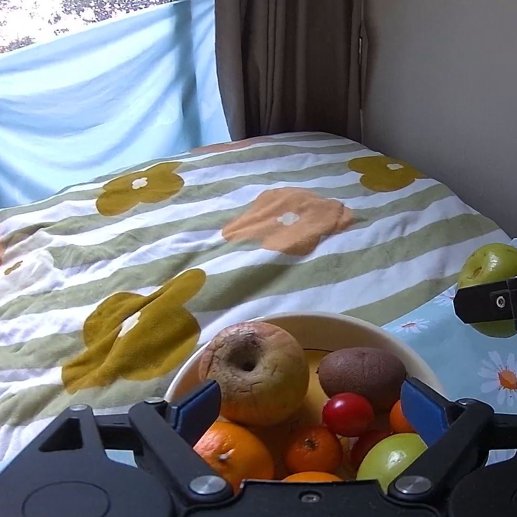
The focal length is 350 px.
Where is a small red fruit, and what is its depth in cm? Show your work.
Position in the image: (348, 415)
Edges: (324, 405), (370, 422)
Apparent size = √((370 - 324)² + (422 - 405)²) = 49 px
True size ≈ 3.2 cm
Distance from the camera = focal length · true size / apparent size = 350 · 3.2 / 49 = 22.9 cm
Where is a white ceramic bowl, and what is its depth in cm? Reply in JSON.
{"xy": [320, 331], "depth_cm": 27.7}
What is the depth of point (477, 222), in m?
0.715
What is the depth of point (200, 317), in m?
0.541
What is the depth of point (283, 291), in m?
0.599
